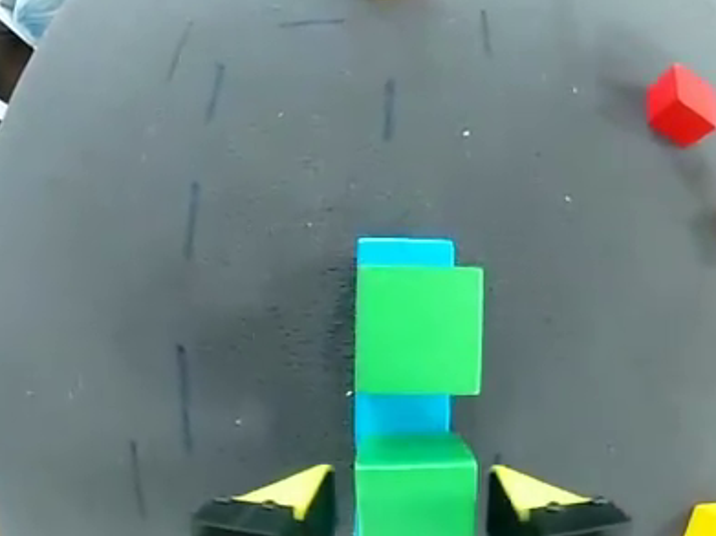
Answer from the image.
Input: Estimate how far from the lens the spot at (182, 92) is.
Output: 6.7 in
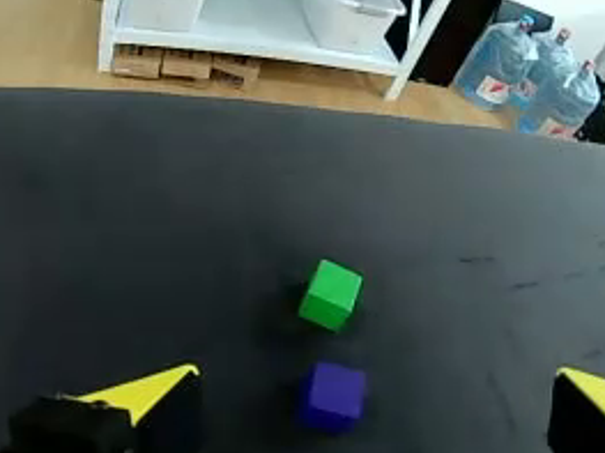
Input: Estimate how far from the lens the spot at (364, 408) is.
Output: 11.5 in
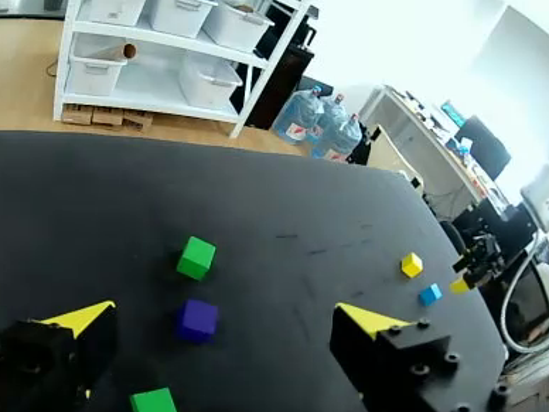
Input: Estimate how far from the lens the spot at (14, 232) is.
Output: 8.4 in
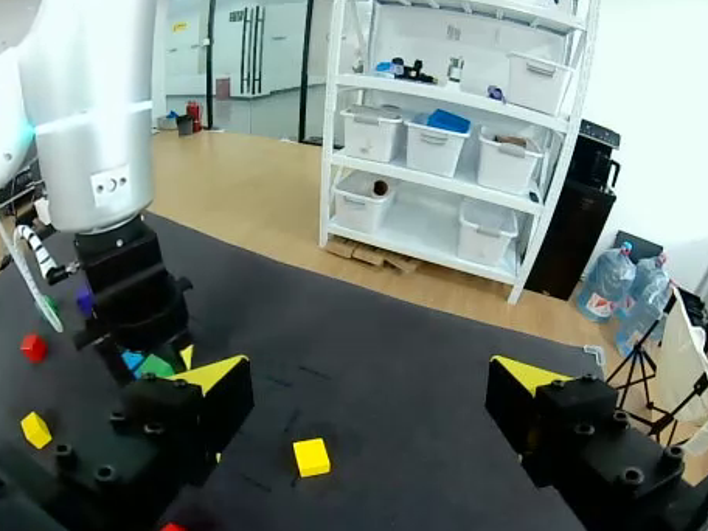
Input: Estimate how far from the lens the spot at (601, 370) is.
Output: 15.6 in
